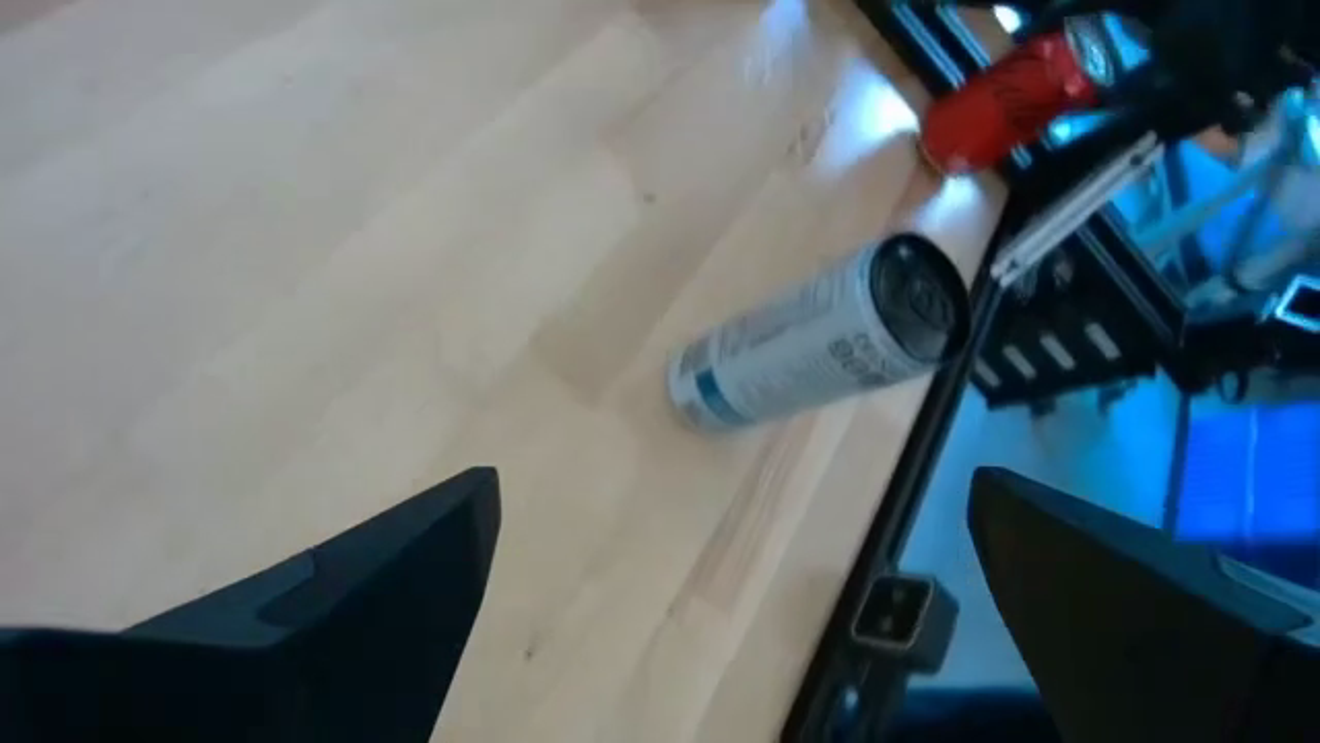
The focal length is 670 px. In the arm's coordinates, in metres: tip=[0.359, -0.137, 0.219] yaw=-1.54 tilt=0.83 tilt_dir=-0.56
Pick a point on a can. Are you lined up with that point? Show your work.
Can: pixel (869, 327)
Where the gripper would land if it went straight down: (425, 555)
Error right in the image ≈ 0.118 m
Error up in the image ≈ 0.079 m
Image right, in the arm's axes = (cos(yaw), sin(yaw)) = (cos(-1.54), sin(-1.54)) = (0.031, -1.000)
Image up, in the arm's axes = (-sin(yaw), cos(yaw)) = (1.000, 0.031)
Move = error right · image right + error up · image up = 0.118 · (0.031, -1.000) + 0.079 · (1.000, 0.031) = (0.083, -0.116) m
New position = tip + move = (0.359, -0.137) + (0.083, -0.116) = (0.442, -0.253) m
Distance to move = √(0.083² + (-0.116)²) = 0.143 m
Lined up (within 0.02 m)? 0.143 ≥ 0.02, so no
